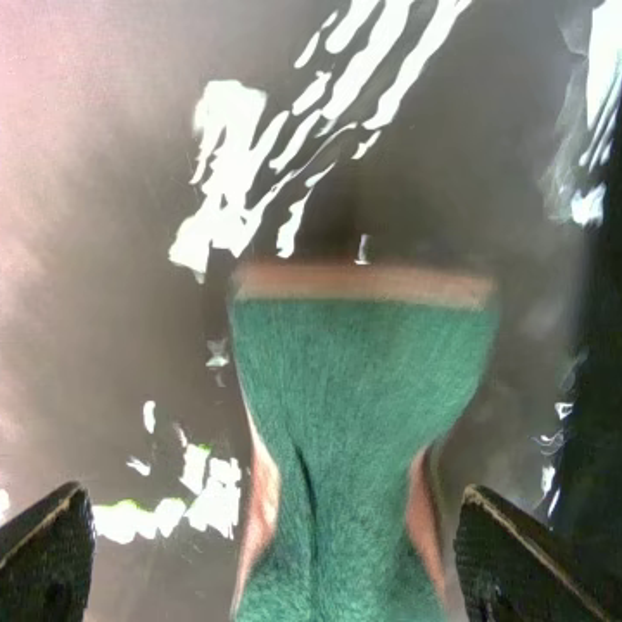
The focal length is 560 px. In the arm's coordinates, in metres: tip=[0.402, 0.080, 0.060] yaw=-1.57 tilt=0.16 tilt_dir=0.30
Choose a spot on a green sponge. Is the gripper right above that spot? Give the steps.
Green sponge: at (360, 368)
Spot straight below the gripper: (280, 428)
Error right in the image: about 0.017 m
Error up in the image: about 0.015 m
Image right, in the arm's axes = (cos(yaw), sin(yaw)) = (cos(-1.57), sin(-1.57)) = (0.001, -1.000)
Image up, in the arm's axes = (-sin(yaw), cos(yaw)) = (1.000, 0.001)
Move = error right * image right + error up * image up = 0.017 * (0.001, -1.000) + 0.015 * (1.000, 0.001) = (0.015, -0.017) m
Target = tip + move = (0.402, 0.080) + (0.015, -0.017) = (0.417, 0.063) m
Distance to move = sqrt(0.015^2 + (-0.017)^2) = 0.023 m
Lined up (within 0.02 m)? 0.023 >= 0.02, so no
